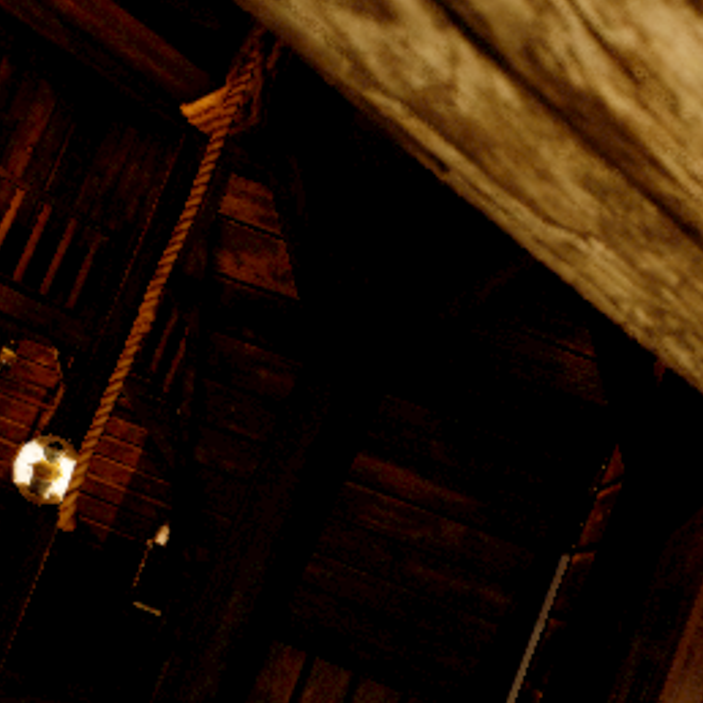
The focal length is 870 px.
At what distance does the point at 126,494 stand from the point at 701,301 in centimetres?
1029

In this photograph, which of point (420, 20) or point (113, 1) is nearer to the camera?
point (420, 20)

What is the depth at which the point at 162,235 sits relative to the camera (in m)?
5.72

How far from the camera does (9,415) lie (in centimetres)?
1051

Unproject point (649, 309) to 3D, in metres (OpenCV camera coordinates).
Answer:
(0.15, -0.02, 0.47)

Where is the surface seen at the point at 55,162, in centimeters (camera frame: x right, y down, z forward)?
(-369, -223, 1117)

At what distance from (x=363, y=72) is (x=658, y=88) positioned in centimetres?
11

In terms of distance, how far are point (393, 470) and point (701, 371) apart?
2072 mm

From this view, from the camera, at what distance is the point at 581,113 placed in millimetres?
334

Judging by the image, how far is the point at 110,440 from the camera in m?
10.3

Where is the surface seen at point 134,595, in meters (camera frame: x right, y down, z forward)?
(-2.11, 2.39, 8.07)

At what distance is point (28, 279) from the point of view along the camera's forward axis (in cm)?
1089

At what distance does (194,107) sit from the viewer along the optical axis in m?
2.15

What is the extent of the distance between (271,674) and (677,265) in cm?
299

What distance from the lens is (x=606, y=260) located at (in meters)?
0.44

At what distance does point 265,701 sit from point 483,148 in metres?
3.05

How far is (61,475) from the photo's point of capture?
5301mm

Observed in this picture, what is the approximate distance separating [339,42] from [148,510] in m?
10.2

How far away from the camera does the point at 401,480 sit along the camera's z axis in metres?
2.58
